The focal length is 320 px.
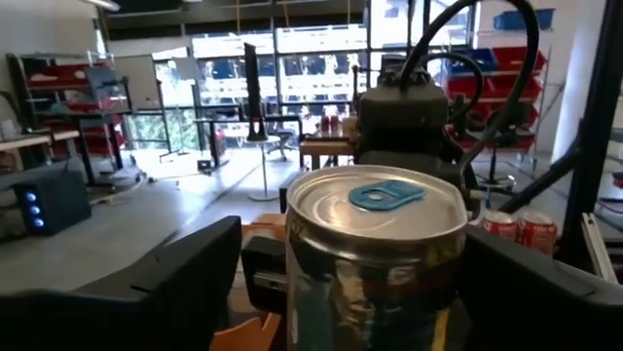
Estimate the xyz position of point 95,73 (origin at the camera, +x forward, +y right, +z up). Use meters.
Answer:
(3.739, -2.619, 1.257)

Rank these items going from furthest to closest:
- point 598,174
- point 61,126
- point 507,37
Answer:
point 507,37
point 61,126
point 598,174

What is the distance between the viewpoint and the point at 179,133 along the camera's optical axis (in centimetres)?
497.4

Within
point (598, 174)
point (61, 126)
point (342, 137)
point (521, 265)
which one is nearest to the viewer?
point (521, 265)

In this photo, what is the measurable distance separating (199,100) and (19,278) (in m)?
3.271

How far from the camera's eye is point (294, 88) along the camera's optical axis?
478.3 centimetres

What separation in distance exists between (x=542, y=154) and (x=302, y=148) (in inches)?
144.55

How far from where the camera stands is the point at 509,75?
3.788m

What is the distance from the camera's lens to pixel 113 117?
4.097 meters

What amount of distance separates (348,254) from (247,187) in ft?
13.017

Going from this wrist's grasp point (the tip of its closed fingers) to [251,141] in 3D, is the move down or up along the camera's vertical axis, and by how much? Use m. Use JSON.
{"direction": "up", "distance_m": 0.428}

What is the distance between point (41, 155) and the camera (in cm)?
323.6

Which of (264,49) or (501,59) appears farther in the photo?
(264,49)

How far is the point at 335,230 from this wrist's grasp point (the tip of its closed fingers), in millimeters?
34

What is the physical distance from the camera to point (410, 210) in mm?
88

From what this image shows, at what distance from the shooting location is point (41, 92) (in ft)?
13.411

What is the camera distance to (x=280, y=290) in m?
0.203

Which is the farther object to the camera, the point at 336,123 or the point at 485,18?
the point at 485,18

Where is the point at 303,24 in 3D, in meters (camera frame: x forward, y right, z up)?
(4.729, -0.171, 2.312)

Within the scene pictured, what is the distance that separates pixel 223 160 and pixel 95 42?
266.5 cm

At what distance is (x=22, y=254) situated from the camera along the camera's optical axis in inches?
99.32

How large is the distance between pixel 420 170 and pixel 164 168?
5.066 m

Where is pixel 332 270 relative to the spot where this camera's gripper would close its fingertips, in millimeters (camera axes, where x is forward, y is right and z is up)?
(-32, -6, -3)

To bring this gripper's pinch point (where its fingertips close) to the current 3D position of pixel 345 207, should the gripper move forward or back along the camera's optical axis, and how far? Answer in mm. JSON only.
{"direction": "back", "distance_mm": 21}

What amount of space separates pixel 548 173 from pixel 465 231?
74.3cm

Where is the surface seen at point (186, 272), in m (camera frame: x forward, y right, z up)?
(0.070, -0.029, -0.021)
